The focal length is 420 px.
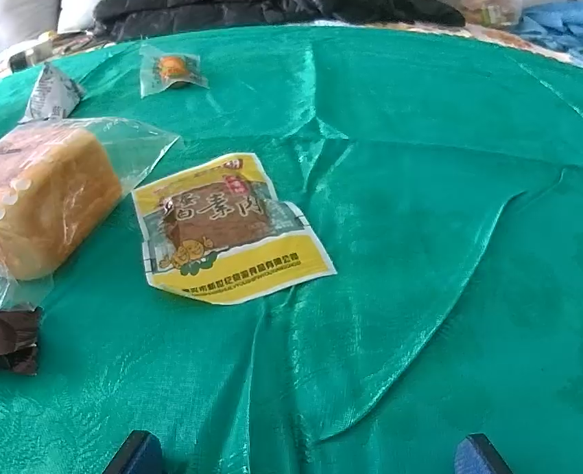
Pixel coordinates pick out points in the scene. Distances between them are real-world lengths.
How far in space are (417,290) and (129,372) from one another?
11.0 cm

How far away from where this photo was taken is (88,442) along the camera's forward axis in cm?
11.2

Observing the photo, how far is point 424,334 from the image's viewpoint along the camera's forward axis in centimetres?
14.0

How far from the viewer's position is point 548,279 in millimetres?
160

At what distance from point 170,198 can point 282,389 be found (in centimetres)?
11.9

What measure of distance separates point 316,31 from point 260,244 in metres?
0.407

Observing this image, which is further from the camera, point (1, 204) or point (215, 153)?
point (215, 153)

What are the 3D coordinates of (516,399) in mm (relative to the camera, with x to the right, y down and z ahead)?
(75, 51, 118)

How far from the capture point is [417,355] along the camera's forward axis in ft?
0.437

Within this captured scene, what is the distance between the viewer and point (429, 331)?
0.462ft

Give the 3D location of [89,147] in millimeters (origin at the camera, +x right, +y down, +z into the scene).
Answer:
(-89, -44, 172)

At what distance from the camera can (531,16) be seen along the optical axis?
3.284 feet

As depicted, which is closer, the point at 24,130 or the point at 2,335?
the point at 2,335

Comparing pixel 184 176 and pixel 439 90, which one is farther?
pixel 439 90

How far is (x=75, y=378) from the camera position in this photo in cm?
13.0

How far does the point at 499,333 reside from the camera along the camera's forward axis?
5.46 inches

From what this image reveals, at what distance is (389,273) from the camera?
0.163 meters

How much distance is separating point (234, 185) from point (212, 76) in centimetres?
19.7

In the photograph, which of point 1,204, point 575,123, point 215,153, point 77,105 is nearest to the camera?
point 1,204

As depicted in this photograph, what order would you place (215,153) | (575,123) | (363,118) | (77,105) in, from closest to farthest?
(215,153) → (363,118) → (575,123) → (77,105)

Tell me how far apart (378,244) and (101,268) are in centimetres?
12.0

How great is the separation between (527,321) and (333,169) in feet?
0.407

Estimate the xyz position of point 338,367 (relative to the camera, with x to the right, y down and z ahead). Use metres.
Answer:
(0.015, 0.042, 0.131)
